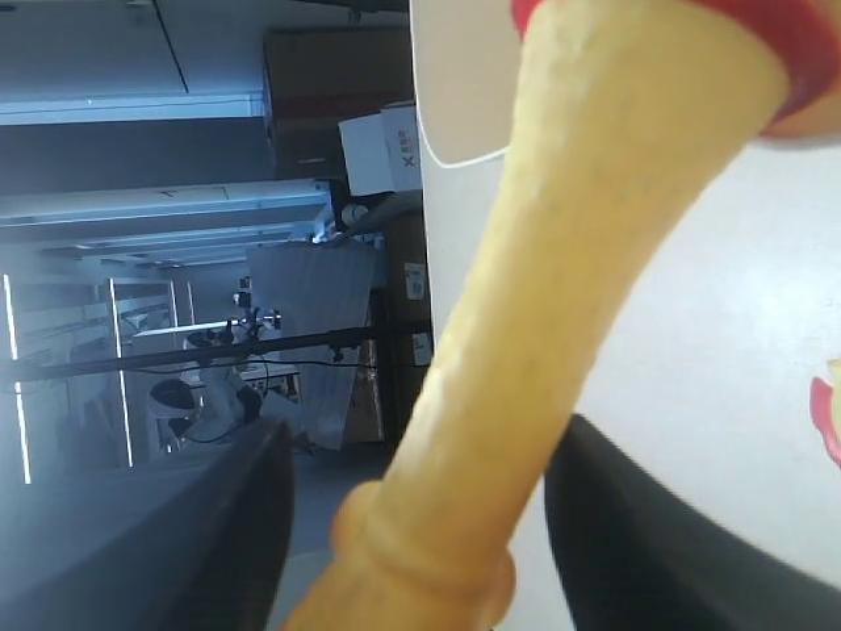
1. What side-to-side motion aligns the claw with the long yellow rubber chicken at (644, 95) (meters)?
right by 0.033m
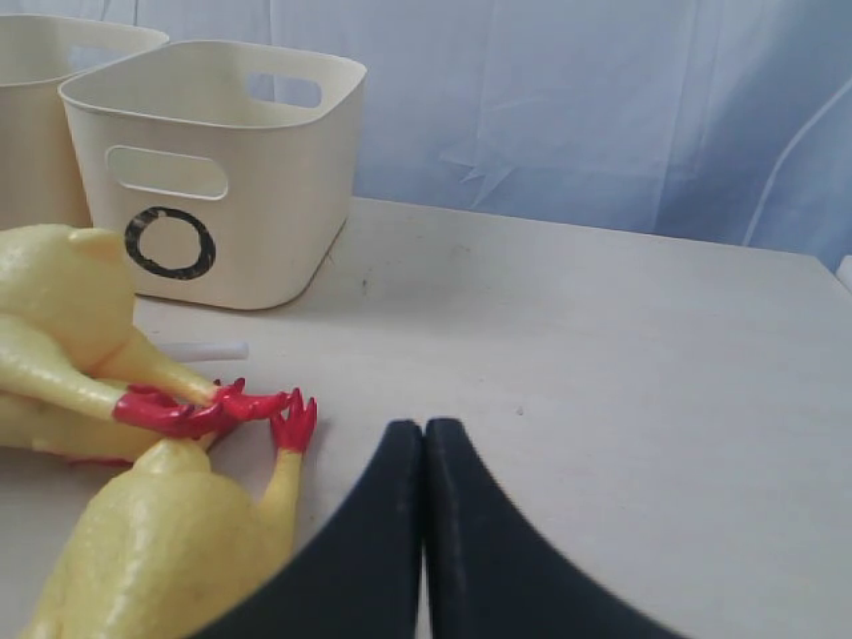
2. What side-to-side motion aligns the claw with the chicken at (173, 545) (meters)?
left by 0.086m
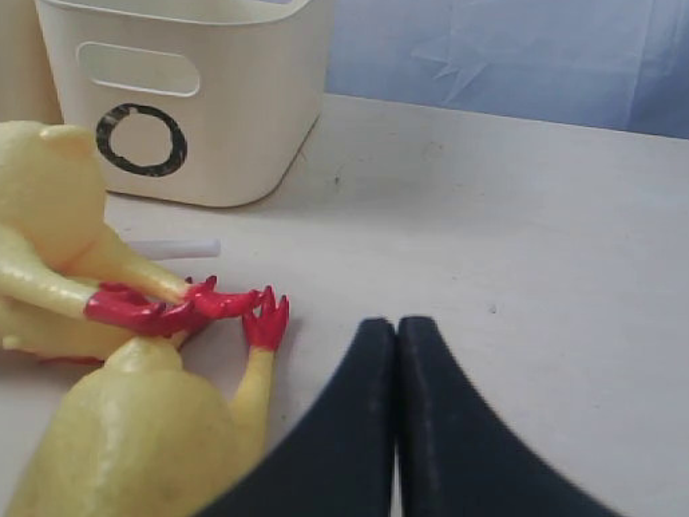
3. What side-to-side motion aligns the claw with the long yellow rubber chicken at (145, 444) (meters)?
left by 0.086m
